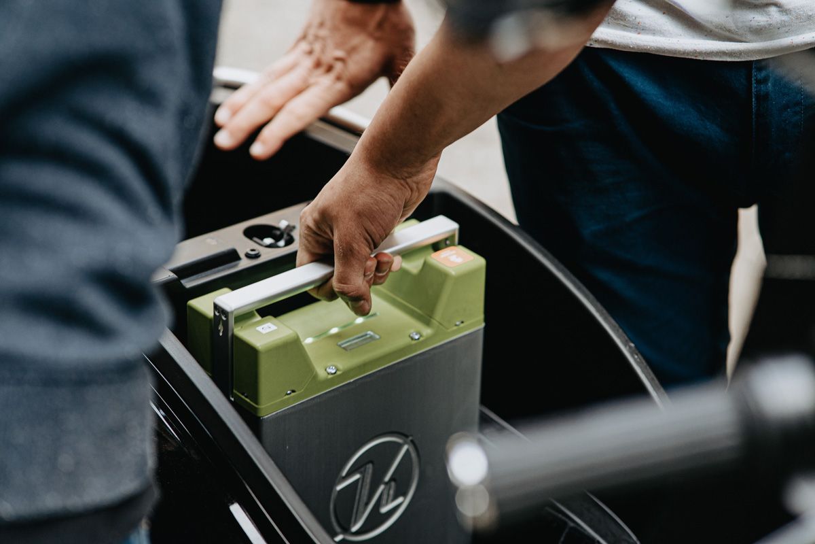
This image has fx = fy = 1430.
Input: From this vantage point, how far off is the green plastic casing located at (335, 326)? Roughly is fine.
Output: 1.12m
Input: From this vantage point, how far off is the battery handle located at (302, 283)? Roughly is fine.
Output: 1.07m
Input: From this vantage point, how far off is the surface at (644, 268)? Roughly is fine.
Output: 1.29m
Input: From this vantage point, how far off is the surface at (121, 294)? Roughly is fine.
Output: 0.73m
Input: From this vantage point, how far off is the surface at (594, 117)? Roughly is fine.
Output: 1.21m
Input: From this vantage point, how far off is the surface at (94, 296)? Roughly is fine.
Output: 0.72m
